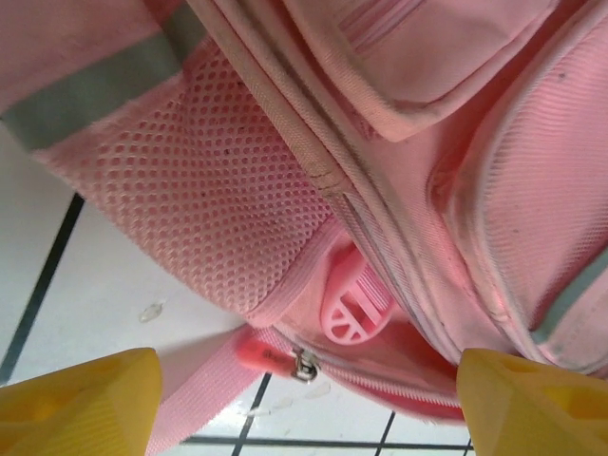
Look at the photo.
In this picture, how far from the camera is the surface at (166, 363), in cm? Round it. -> 15
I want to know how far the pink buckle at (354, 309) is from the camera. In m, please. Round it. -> 0.15
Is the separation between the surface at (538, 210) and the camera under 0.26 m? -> Yes.
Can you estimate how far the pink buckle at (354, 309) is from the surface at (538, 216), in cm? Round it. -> 9
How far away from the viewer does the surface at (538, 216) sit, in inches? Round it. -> 6
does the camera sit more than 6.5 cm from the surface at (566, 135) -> Yes.
